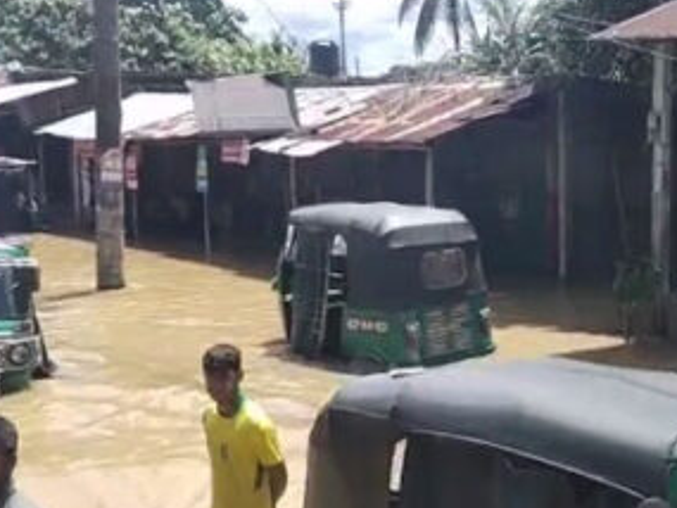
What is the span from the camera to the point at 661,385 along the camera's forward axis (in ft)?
16.9

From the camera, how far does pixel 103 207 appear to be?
23.6 m

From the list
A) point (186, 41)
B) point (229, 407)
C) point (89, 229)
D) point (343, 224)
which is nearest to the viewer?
point (229, 407)

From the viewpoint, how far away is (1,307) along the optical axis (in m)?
15.0

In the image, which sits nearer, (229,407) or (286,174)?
(229,407)

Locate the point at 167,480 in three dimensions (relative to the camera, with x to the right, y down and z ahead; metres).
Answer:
(-1.38, 1.83, 11.49)

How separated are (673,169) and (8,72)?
24.9m

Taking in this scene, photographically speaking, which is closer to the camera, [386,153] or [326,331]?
[326,331]

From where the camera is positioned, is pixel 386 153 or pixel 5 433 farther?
pixel 386 153

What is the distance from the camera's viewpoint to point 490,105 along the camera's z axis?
2294 centimetres

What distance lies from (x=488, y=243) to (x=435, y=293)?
1003cm

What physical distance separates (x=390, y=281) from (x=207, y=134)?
13.8m

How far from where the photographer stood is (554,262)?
23.8 m

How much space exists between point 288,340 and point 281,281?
2.36 feet

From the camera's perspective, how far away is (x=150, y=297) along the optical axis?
22927 mm

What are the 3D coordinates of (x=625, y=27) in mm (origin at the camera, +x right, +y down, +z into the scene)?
(3645, -2881, 17826)

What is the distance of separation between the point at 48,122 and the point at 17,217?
4.51 metres

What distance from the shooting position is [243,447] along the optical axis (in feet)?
24.6

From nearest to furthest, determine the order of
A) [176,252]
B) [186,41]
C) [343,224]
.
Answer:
1. [343,224]
2. [176,252]
3. [186,41]

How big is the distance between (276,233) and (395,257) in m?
16.4

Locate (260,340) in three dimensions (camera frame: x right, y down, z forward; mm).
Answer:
(-993, 1104, 18068)

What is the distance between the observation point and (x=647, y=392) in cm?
501

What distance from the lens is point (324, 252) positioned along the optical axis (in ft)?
51.8
